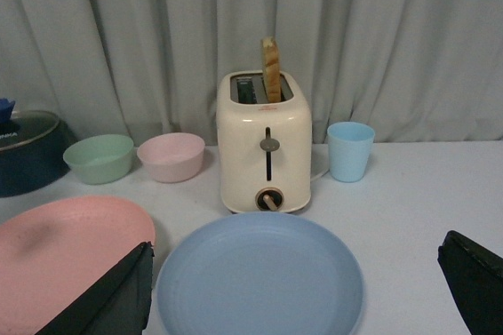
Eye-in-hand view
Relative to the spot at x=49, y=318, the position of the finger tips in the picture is higher.
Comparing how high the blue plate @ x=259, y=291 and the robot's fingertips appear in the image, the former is lower.
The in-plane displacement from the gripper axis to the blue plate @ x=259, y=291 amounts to 0.001 m left and 0.261 m down.
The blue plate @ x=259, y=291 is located 0.332 m from the end effector's fingertips.
